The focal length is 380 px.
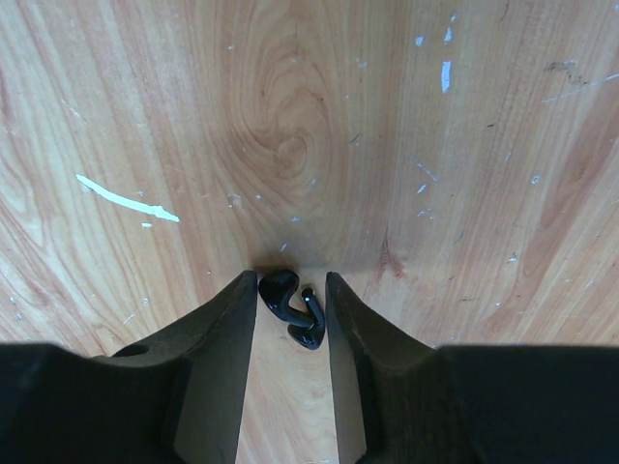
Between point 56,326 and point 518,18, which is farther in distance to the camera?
point 56,326

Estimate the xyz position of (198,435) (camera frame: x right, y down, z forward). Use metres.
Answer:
(-0.021, 0.039, 0.071)

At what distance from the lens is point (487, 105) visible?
0.11 metres

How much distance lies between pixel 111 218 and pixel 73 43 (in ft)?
0.19

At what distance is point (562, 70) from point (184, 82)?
107 millimetres

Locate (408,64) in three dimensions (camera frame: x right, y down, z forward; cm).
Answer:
(2.8, -4.6, 10.3)

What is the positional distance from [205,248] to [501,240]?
116mm

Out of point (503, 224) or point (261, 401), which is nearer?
point (503, 224)

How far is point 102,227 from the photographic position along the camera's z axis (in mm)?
133

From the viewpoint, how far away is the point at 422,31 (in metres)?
0.10

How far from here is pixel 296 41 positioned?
98mm

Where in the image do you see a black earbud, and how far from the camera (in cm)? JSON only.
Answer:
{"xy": [285, 298], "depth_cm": 15.0}

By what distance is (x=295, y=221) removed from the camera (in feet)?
0.45

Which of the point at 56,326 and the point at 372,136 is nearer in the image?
the point at 372,136

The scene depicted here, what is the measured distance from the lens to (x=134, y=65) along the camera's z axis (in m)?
0.10

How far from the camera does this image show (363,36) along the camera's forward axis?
9.8cm

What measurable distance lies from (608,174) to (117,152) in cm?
16.5

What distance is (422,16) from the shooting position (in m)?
0.10
